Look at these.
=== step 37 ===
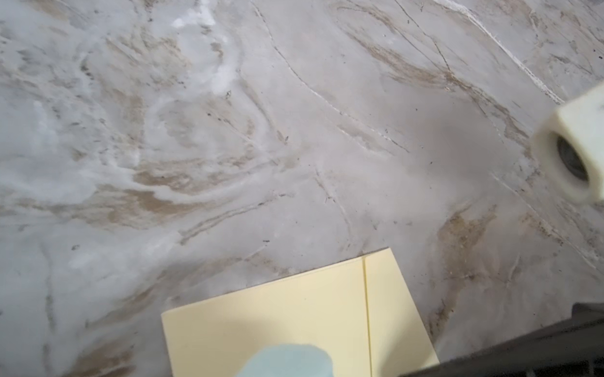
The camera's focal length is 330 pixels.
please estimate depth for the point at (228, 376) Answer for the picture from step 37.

11.2 cm

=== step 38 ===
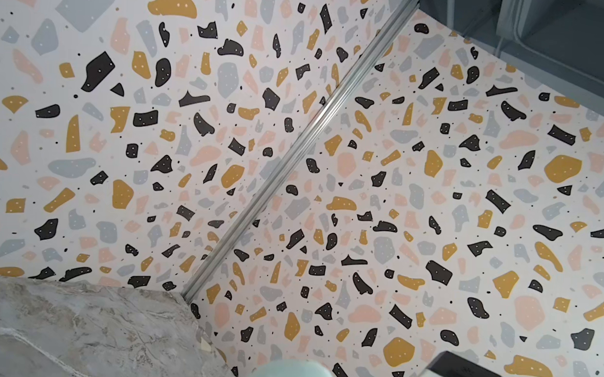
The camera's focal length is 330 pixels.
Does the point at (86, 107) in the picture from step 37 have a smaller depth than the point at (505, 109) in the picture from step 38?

Yes

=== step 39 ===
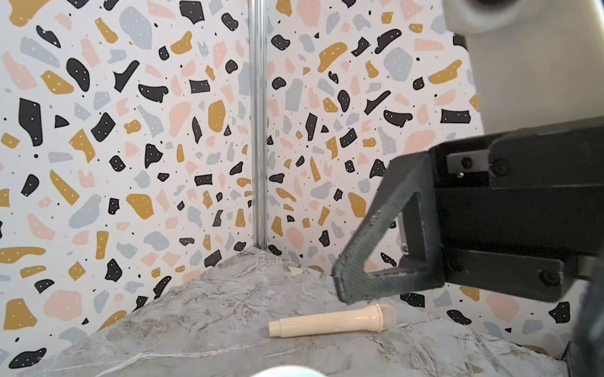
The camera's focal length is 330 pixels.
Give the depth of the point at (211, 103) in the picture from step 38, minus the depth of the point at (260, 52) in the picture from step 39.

-16.4 cm

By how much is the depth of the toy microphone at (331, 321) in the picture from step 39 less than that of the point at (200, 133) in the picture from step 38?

10.3 cm

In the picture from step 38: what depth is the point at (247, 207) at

88.9 cm

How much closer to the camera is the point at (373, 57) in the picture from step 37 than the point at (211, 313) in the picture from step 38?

61.5 cm

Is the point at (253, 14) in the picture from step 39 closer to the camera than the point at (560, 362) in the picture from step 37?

No

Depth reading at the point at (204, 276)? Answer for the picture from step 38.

87.9 cm

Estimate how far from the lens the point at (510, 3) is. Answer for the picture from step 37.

36.3 cm

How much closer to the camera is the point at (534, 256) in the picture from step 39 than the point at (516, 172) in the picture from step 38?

59.6 cm

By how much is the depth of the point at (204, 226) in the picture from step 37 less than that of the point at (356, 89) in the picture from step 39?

60.2 cm

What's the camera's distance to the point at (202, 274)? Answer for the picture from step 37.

12.8 cm

